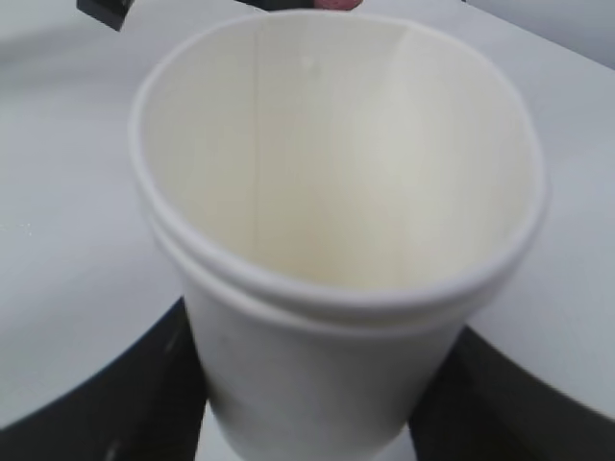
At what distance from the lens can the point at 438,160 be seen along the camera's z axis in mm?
101

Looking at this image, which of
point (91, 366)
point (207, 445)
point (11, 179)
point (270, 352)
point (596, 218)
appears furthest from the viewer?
point (11, 179)

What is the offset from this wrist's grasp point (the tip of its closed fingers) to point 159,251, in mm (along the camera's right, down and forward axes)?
(-79, -5, 130)

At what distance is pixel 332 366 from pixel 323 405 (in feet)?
0.051

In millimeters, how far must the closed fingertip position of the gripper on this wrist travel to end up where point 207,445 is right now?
93

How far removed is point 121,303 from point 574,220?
0.235 meters

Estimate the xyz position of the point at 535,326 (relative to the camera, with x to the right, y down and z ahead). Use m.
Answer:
(0.099, 0.050, 0.208)

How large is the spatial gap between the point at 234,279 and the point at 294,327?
0.010 meters

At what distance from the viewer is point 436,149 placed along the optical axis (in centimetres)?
10.0

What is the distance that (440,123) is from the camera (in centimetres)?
9.7

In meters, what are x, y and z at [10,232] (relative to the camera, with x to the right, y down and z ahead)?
(-0.169, 0.011, 0.268)

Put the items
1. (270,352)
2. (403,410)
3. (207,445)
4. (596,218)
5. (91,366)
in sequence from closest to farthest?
(270,352) → (403,410) → (207,445) → (91,366) → (596,218)

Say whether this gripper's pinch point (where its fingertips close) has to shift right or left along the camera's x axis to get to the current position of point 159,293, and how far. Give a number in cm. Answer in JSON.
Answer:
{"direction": "left", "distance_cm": 7.2}

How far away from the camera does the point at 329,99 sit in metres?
0.107

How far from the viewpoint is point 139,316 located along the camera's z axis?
22.2 cm

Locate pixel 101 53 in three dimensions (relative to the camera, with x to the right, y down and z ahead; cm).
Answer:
(-18.6, -14.3, 42.5)

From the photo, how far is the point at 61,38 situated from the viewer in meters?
0.452

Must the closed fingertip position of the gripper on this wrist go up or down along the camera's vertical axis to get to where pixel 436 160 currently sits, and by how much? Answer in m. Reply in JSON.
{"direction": "up", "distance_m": 0.037}

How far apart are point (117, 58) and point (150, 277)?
261mm

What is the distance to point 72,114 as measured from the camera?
356 millimetres

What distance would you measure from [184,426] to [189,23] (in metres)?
0.444

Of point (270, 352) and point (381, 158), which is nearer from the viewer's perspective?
point (270, 352)

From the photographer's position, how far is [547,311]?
0.698 feet

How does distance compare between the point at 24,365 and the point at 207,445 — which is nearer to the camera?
the point at 207,445

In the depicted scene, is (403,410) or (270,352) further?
(403,410)

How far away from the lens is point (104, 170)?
0.997ft
